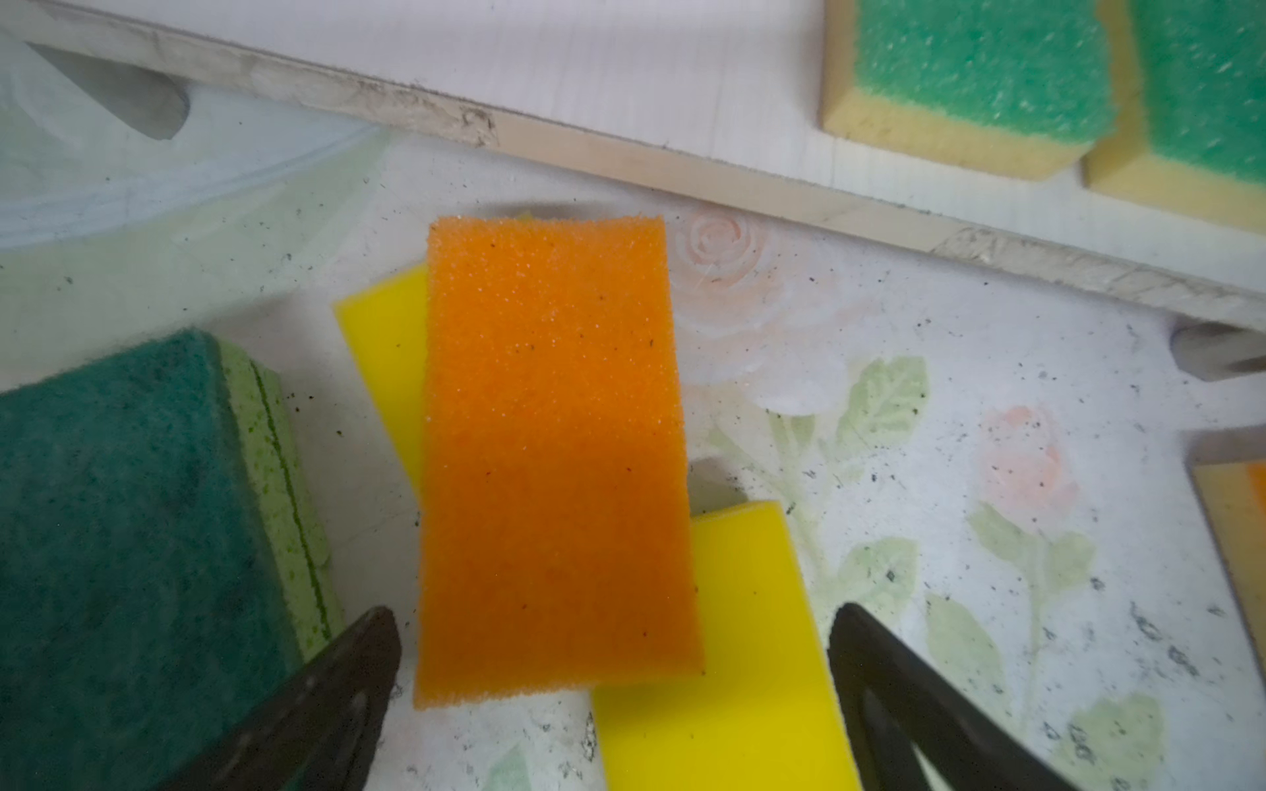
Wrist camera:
[request] distance from camera to the yellow sponge at (736, 729) in centimetres? Say it as you would aloud.
[reply] Thirteen centimetres.
[request] Find the true width of the orange sponge at (556, 531). Report lengths in centimetres. Say it as you would aloud.
[reply] Seven centimetres.
[request] Give an estimate of the distance between the green sponge at (147, 627) and the yellow sponge at (736, 729). Report lengths in centimetres. Say it as you would aloud.
[reply] Fifteen centimetres.
[request] please estimate depth for the green sponge at (147, 627)
Report lengths in centimetres. Say it as you would aloud.
[reply] Eleven centimetres.
[request] What is the distance between the camera and the orange sponge at (556, 531) in centimetres? Say it as you would aloud.
[reply] Eleven centimetres.
